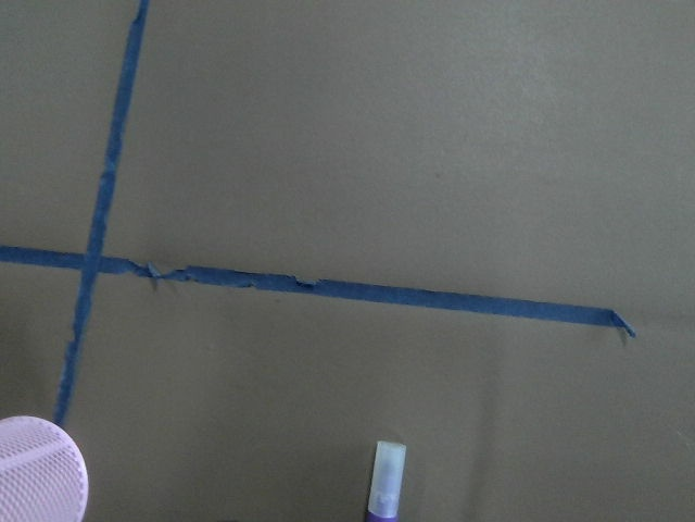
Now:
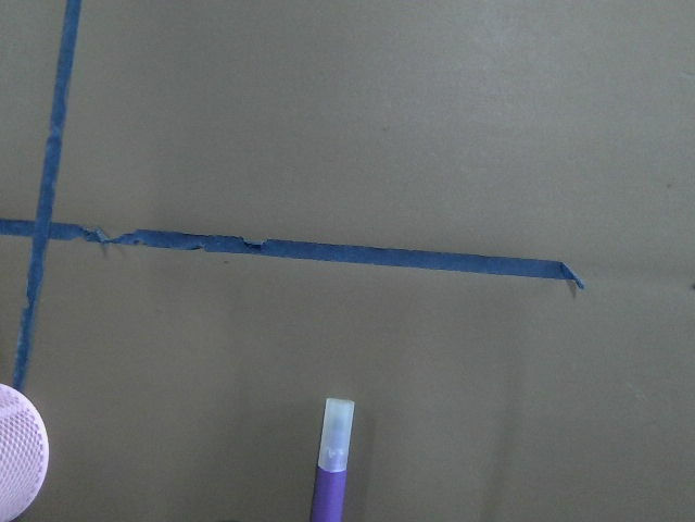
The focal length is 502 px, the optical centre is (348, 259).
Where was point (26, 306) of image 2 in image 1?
[72, 340]
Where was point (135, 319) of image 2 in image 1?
[183, 355]
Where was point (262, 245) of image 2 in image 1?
[314, 284]
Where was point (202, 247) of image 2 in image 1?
[254, 285]
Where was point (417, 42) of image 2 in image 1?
[469, 93]
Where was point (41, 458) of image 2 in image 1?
[81, 497]
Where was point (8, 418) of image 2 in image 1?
[50, 455]
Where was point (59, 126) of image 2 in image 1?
[113, 162]
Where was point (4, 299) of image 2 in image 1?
[50, 332]
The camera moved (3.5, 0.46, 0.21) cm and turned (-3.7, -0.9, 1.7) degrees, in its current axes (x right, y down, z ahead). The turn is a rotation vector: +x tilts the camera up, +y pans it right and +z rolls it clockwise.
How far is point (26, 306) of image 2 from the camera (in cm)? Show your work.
In image 1: (72, 340)
Lens distortion: small
With the camera's turn undone = (72, 340) rotated by (3.7, 0.9, -1.7) degrees = (87, 314)
Parallax in x = 87 - 26 = 61 px
Pixels from centre = 87 - 348 = -261 px
Depth = (focal length * move right - pixels from centre * move ahead) / parallax = (502 * 3.5 - (-261) * 0.21) / 61 = (1757 - (-54.81)) / 61 = 1811.81 / 61 = 29.7 cm
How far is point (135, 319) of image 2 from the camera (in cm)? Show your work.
In image 1: (183, 355)
Lens distortion: small
With the camera's turn undone = (183, 355) rotated by (3.7, 0.9, -1.7) degrees = (196, 326)
Parallax in x = 196 - 135 = 61 px
Pixels from centre = 196 - 348 = -152 px
Depth = (focal length * move right - pixels from centre * move ahead) / parallax = (502 * 3.5 - (-152) * 0.21) / 61 = (1757 - (-31.92)) / 61 = 1788.92 / 61 = 29.3 cm
